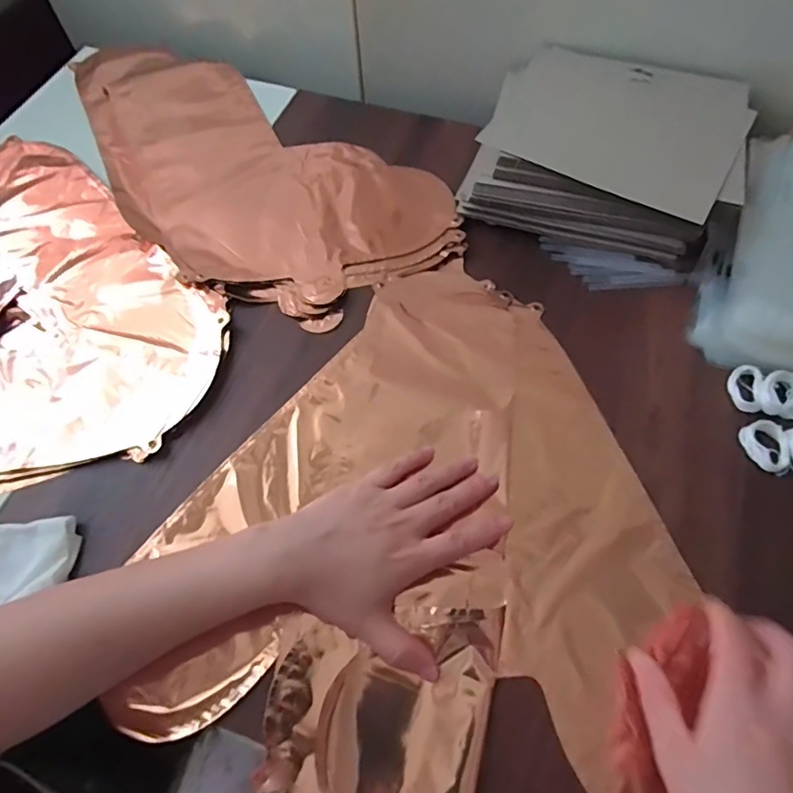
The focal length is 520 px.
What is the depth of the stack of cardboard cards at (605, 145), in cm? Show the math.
Edges: (496, 102), (745, 164)
Real size: about 23.9 cm
Size in pixels = sqrt((745 - 496)^2 + (164 - 102)^2) = 257 px
Depth = focal length * real size / size in pixels = 520 * 23.9 / 257 = 48.4 cm
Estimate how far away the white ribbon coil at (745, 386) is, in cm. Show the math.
Edges: (745, 365), (745, 413)
Real size: about 3.6 cm
Size in pixels = 413 - 365 = 48 px
Depth = focal length * real size / size in pixels = 520 * 3.6 / 48 = 39.0 cm
